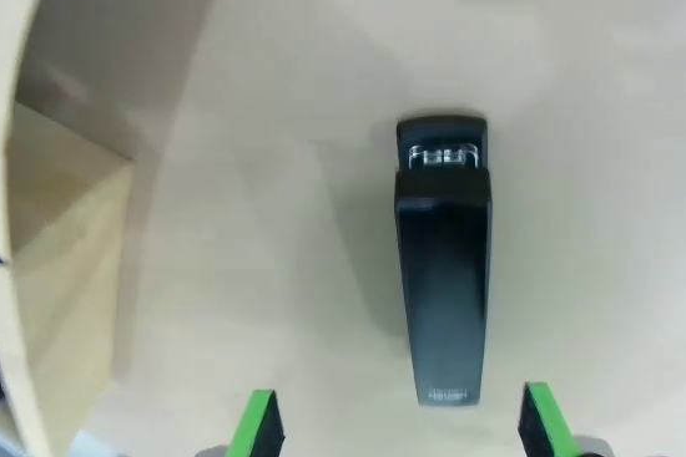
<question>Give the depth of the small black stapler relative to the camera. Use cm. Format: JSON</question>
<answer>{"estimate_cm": 13.5}</answer>
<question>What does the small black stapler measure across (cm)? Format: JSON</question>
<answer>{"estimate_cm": 2.7}</answer>
